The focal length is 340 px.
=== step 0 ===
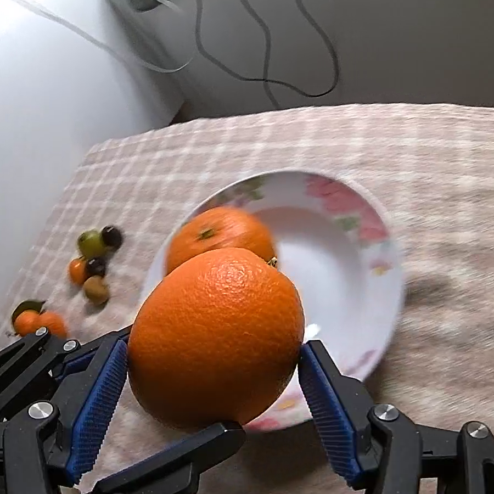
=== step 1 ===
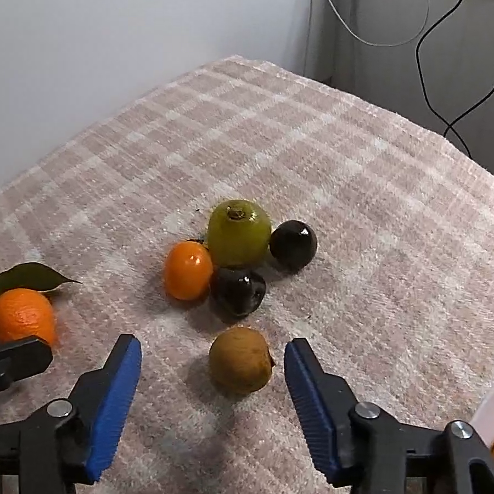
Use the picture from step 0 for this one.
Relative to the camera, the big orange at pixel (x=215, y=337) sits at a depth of 98 mm.
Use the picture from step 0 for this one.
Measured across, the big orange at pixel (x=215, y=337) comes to 56 mm.
